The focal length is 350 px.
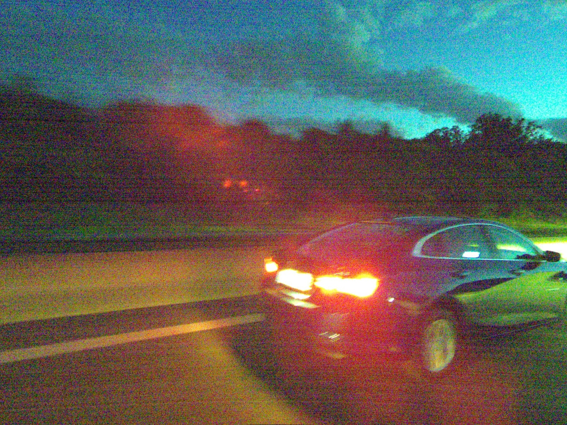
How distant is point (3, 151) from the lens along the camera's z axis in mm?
27862

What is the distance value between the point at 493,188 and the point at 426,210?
2431 cm

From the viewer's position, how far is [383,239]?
305 cm

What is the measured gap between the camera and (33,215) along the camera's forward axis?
23.2 m

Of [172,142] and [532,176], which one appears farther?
[532,176]

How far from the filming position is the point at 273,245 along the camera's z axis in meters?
2.89

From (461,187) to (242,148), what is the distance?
132 feet

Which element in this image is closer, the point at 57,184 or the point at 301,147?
the point at 57,184

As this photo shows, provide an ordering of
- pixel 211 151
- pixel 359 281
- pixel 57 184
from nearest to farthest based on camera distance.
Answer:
pixel 359 281
pixel 57 184
pixel 211 151

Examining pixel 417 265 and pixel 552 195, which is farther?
pixel 552 195

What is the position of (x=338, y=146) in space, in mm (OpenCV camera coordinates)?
(8496, -9799, 53743)

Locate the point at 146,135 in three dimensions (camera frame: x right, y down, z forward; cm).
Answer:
(-1336, -723, 3404)

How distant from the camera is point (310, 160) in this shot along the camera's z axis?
1880 inches

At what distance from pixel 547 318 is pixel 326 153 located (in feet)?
155

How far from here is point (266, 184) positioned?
33997 millimetres

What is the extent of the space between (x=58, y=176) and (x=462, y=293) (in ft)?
92.1

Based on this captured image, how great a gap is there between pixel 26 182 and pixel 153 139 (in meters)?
12.5

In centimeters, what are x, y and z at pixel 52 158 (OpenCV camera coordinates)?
(-1620, -362, 2434)

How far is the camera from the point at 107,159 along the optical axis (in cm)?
2779

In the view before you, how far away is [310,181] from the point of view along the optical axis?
42.5 m

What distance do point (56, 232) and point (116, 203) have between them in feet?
17.9

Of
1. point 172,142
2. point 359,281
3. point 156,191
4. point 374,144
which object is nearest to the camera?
point 359,281

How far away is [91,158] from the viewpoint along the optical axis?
2581 centimetres
